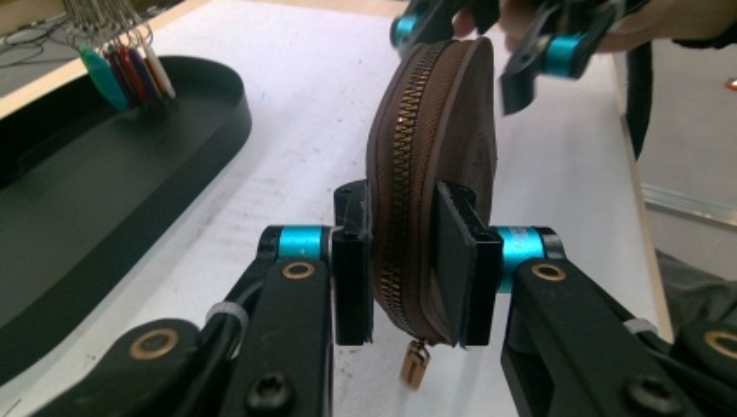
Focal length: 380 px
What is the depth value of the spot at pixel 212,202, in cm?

25.2 centimetres from the camera.

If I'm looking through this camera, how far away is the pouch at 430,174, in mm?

93 millimetres, roughly.

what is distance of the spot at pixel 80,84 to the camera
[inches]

Maybe 12.1 inches.

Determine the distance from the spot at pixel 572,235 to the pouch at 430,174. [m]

I get 0.179 metres.

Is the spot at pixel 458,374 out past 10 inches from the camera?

no

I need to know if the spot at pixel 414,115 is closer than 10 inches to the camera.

yes

